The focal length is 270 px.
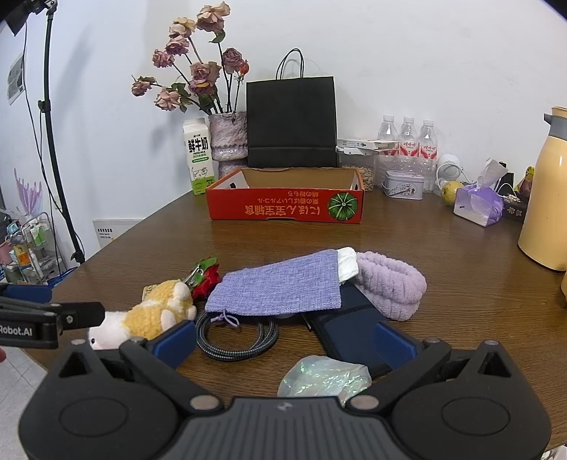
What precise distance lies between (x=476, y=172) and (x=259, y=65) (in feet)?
2.55

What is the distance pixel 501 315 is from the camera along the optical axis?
0.26 m

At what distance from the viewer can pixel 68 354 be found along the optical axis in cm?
5.9

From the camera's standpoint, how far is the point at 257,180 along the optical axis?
772 mm

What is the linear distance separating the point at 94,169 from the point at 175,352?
1.37 metres

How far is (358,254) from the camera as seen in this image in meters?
0.32

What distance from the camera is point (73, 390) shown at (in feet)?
0.14

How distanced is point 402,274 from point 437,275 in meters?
0.14

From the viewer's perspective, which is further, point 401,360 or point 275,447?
point 401,360

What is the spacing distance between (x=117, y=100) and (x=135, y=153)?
0.27 m

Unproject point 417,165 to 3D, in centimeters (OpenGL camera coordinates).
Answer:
(39.3, 20.0, -72.5)

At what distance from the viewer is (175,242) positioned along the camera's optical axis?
50.1cm

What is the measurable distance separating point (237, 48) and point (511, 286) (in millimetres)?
959

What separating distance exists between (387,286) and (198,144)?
685mm

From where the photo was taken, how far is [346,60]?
0.70 metres

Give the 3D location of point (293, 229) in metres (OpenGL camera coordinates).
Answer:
(0.018, 0.002, -0.523)

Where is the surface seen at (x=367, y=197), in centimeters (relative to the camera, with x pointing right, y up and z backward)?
(22.1, 8.9, -69.7)

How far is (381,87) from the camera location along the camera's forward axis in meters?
0.71

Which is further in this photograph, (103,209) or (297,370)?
(103,209)

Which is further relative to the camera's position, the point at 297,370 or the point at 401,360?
the point at 297,370

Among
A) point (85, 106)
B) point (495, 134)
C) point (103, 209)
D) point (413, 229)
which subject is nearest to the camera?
point (413, 229)

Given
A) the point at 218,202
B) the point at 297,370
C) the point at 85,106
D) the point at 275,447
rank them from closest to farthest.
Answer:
the point at 275,447
the point at 297,370
the point at 218,202
the point at 85,106

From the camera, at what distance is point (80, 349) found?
2.47 inches
